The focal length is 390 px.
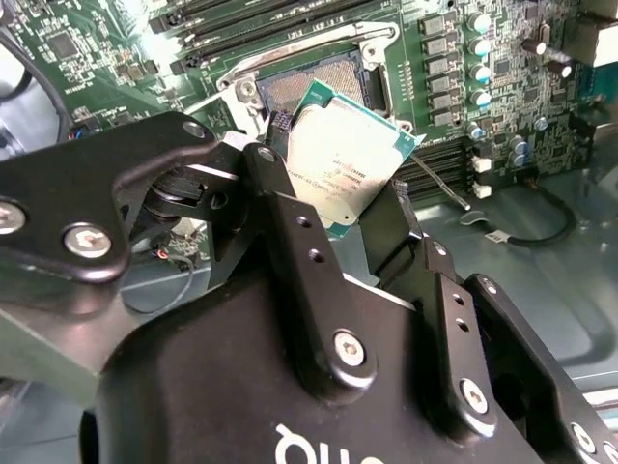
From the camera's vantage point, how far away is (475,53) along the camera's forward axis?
205mm

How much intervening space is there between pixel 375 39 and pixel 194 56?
0.10 m

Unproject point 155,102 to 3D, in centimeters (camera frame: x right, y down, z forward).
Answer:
(-8.9, -7.5, 22.4)

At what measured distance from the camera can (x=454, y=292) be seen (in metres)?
0.10

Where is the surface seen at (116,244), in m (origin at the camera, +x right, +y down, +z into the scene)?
(-0.032, 0.002, 0.064)

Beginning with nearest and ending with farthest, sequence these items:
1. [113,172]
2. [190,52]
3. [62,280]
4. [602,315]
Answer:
[62,280]
[113,172]
[602,315]
[190,52]

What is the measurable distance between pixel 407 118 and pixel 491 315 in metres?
0.15

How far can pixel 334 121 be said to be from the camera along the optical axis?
139 millimetres

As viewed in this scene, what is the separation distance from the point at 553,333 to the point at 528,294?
0.98 inches

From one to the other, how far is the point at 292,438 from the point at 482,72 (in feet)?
0.72

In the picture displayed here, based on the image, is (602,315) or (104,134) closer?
(104,134)

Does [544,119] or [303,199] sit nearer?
[303,199]

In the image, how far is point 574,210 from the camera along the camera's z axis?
23.1cm

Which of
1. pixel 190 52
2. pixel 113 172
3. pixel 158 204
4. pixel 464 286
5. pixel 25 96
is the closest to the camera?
pixel 113 172

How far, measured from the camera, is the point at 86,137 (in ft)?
0.27

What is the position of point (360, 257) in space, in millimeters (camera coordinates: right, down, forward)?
(36, 18, 259)

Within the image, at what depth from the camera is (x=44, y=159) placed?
7.0 centimetres

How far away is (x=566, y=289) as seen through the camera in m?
0.20

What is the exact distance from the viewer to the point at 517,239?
22.9 cm

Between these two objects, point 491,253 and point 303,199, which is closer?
point 303,199

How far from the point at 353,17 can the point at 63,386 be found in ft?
0.67

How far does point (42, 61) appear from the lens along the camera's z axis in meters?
0.21

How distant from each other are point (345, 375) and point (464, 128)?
219 mm
